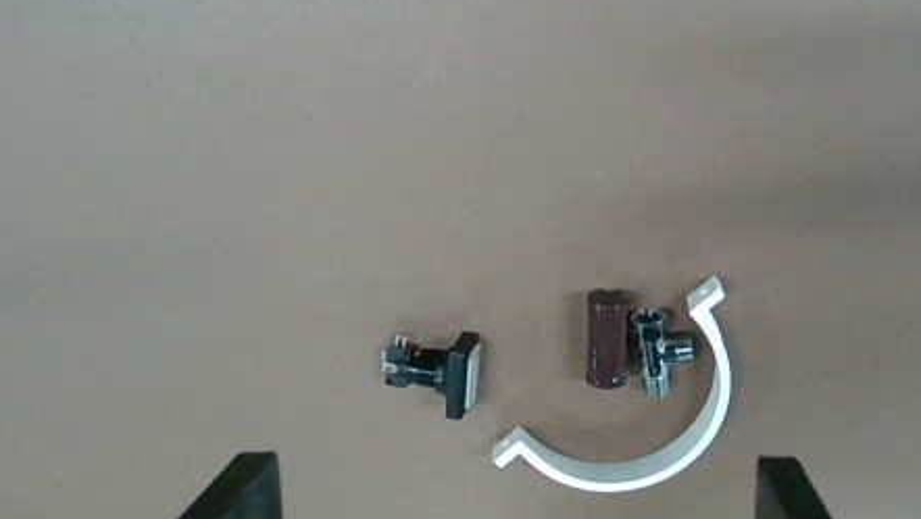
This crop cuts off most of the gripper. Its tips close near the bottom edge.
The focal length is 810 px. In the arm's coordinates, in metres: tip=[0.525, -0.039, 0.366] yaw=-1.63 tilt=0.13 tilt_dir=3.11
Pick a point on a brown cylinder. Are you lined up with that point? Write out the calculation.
Brown cylinder: pixel (607, 355)
Where the gripper would land: (550, 168)
Offset right in the image ~ 0.035 m
Offset up in the image ~ -0.122 m
Image right, in the arm's axes = (cos(yaw), sin(yaw)) = (cos(-1.63), sin(-1.63)) = (-0.059, -0.998)
Image up, in the arm's axes = (-sin(yaw), cos(yaw)) = (0.998, -0.059)
Move = offset right * image right + offset up * image up = 0.035 * (-0.059, -0.998) + (-0.122) * (0.998, -0.059) = (-0.124, -0.028) m
Target = tip + move = (0.525, -0.039) + (-0.124, -0.028) = (0.401, -0.067) m
Length of the move = sqrt((-0.124)**2 + (-0.028)**2) = 0.127 m
Lined up (within 0.02 m)? 0.127 >= 0.02, so no
